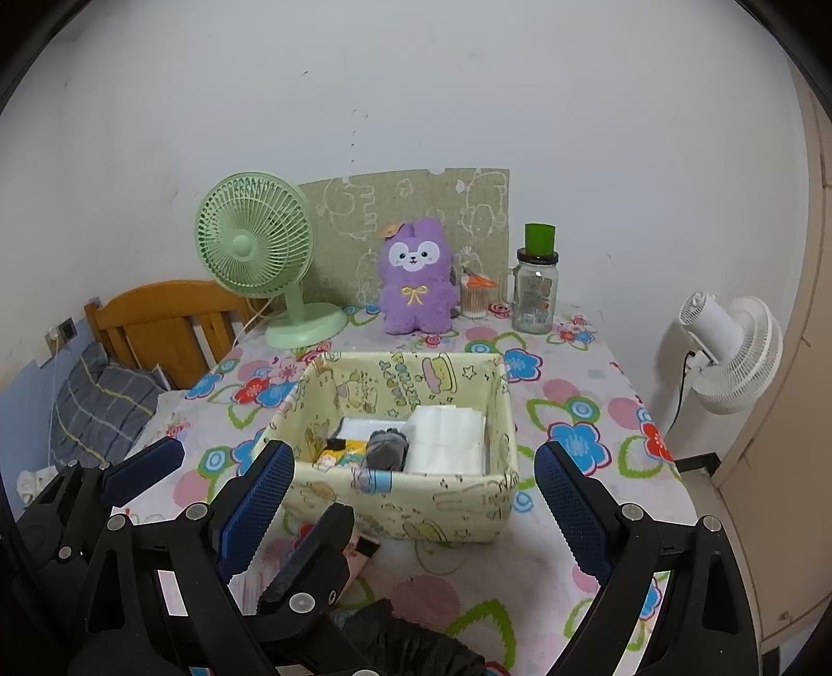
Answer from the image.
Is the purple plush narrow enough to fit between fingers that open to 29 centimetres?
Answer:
Yes.
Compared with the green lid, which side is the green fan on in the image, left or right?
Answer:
left
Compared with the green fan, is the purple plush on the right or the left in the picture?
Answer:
right
